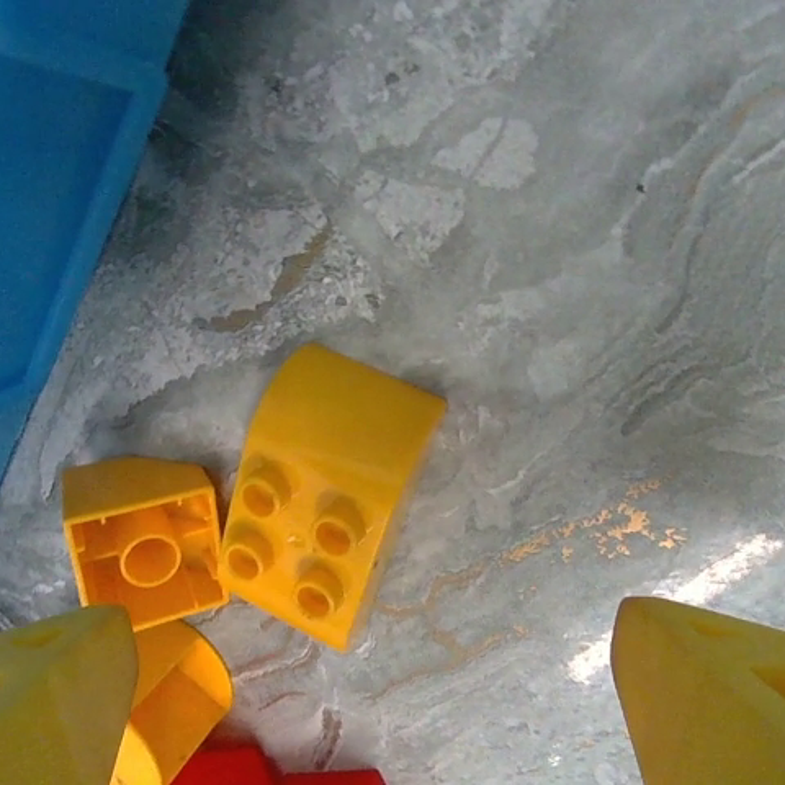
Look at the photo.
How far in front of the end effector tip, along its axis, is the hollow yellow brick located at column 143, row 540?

0.049 metres

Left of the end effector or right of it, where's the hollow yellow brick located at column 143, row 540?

left

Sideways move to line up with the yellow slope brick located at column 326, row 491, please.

left by 0.009 metres

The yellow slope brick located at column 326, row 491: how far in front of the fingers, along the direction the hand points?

0.032 metres

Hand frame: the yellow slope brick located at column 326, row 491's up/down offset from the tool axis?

up by 0.004 metres

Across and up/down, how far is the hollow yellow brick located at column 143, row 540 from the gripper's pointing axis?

left by 0.053 metres / down by 0.021 metres

